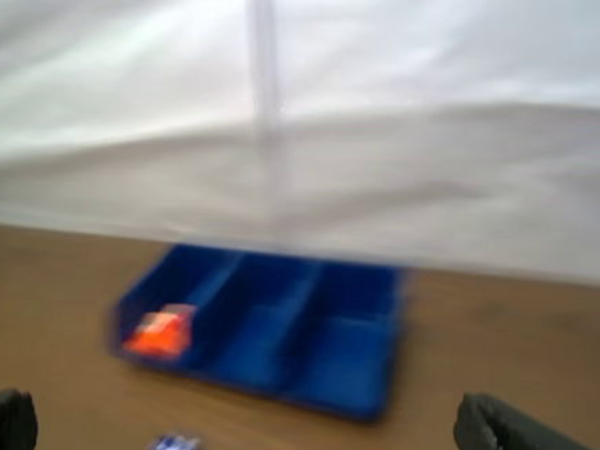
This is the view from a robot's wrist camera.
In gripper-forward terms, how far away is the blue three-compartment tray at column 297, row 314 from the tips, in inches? 11.6 inches
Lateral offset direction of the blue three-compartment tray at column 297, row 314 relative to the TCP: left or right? right
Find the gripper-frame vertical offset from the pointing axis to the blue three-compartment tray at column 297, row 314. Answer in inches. down 7.5 inches
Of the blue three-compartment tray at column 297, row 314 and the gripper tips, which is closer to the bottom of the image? the gripper tips
